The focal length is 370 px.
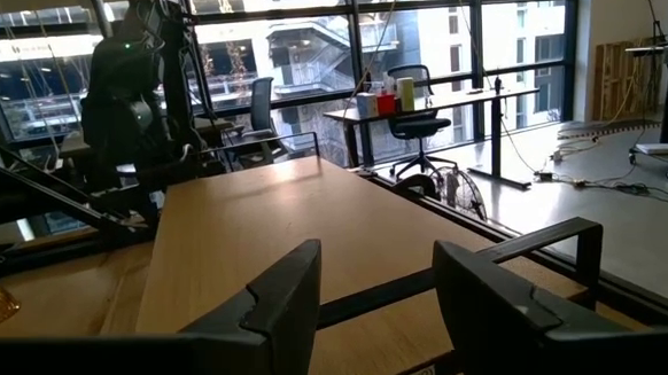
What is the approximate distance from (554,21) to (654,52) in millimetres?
1117

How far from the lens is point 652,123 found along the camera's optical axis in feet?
14.206

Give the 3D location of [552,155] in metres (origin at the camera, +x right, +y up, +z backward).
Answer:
(2.167, 0.318, -3.592)

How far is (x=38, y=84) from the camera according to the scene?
3.035m

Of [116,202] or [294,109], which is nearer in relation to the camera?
[116,202]

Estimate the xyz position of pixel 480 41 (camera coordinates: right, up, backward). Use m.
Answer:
(1.658, 1.650, -4.148)

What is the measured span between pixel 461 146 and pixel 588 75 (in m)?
1.913

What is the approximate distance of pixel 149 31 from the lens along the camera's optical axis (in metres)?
0.555

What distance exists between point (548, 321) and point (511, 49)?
5.082 metres

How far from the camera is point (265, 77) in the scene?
349.1 cm

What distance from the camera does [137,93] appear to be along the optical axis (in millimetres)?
485

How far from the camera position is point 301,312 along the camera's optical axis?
7.9 cm

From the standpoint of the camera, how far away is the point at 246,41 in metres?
3.432

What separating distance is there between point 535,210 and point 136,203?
265.7cm

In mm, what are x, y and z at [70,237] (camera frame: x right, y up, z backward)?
(-500, -96, -721)

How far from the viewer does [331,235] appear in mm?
265

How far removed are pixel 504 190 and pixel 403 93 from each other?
1.240 m

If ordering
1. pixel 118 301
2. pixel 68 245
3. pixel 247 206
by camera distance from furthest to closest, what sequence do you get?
pixel 68 245
pixel 118 301
pixel 247 206

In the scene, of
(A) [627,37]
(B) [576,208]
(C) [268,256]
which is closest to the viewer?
(C) [268,256]

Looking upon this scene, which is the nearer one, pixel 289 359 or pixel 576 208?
pixel 289 359

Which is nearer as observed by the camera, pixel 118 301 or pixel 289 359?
pixel 289 359

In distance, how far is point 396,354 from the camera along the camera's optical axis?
0.146m

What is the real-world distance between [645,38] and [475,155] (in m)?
2.798
